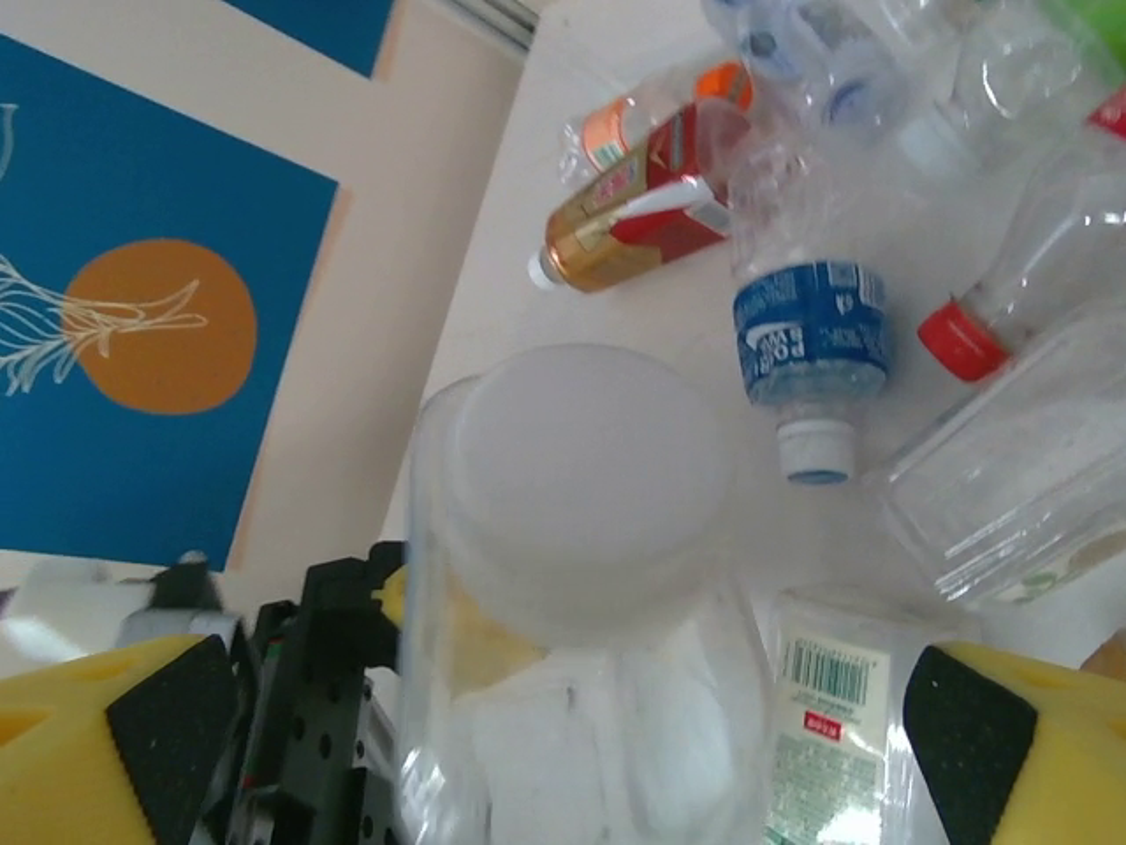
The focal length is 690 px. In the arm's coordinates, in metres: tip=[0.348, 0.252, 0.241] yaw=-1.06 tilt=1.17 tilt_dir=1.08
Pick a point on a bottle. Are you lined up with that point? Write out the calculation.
Bottle: pixel (1061, 254)
Going straight down, the gripper lands at: (1115, 710)
Error right in the picture ≈ 0.034 m, after correcting for the viewing angle (in raw pixels, the point is left of the landing spot)
Error up in the picture ≈ 0.140 m
Picture right, in the arm's axes = (cos(yaw), sin(yaw)) = (cos(-1.06), sin(-1.06)) = (0.489, -0.872)
Picture up, in the arm's axes = (-sin(yaw), cos(yaw)) = (0.872, 0.489)
Move = error right · picture right + error up · picture up = 0.034 · (0.489, -0.872) + 0.140 · (0.872, 0.489) = (0.139, 0.039) m
New position = tip + move = (0.348, 0.252) + (0.139, 0.039) = (0.487, 0.291) m
Length of the move = √(0.139² + 0.039²) = 0.144 m
Lined up (within 0.02 m)? 0.144 ≥ 0.02, so no
